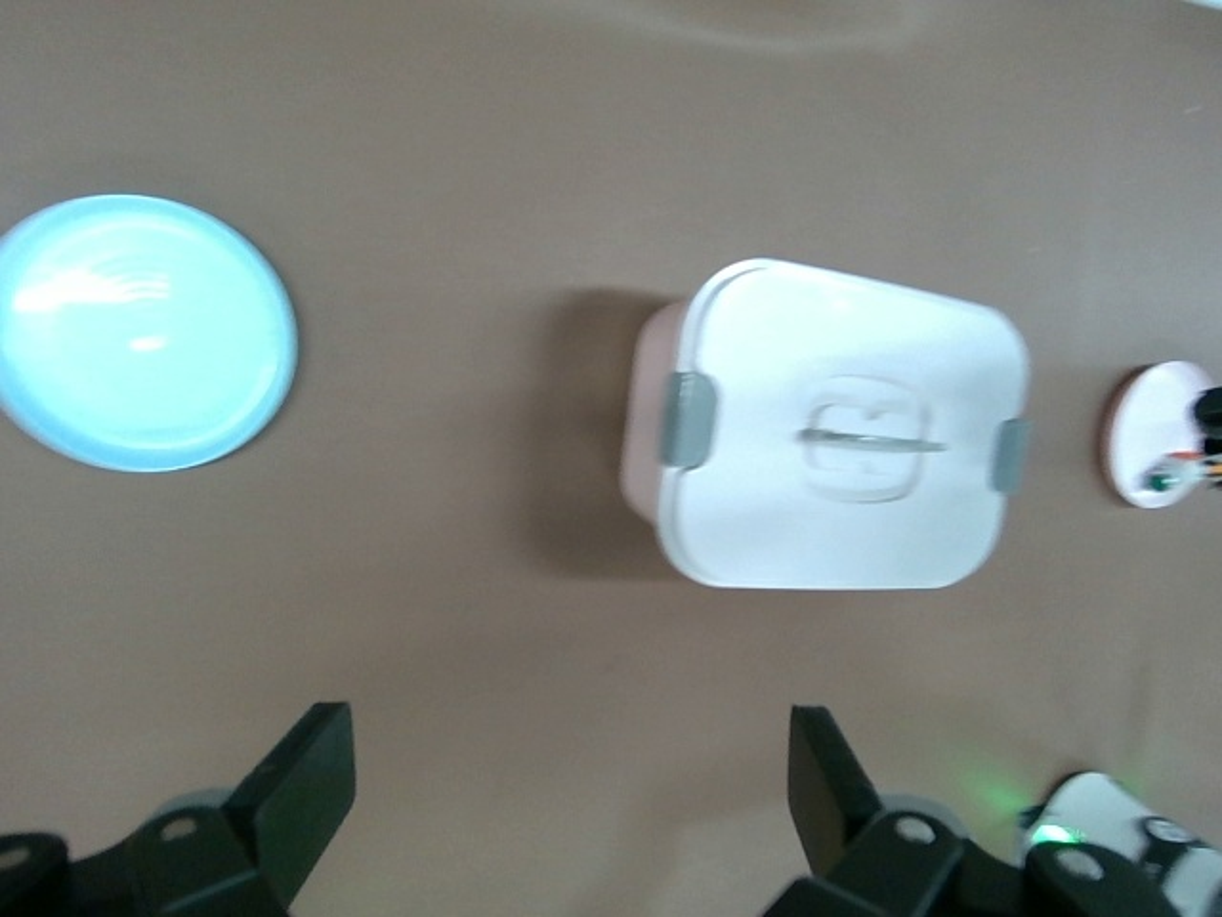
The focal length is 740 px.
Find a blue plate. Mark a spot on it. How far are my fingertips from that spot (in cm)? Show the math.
Where the fingertips would meet: at (570, 746), depth ≈ 16.4 cm
Blue plate: at (149, 333), depth ≈ 50.7 cm
Forward = object depth - fingertip depth = 50.7 - 16.4 = 34.3 cm
Right of the fingertips ≈ -31.2 cm
Down from the fingertips ≈ -15.4 cm
Total distance = √(forward² + right² + down²) = √(34.3² + (-31.2)² + (-15.4)²) = 48.9 cm
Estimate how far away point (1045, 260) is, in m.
0.815
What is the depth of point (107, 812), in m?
0.552
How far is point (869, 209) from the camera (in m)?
0.719
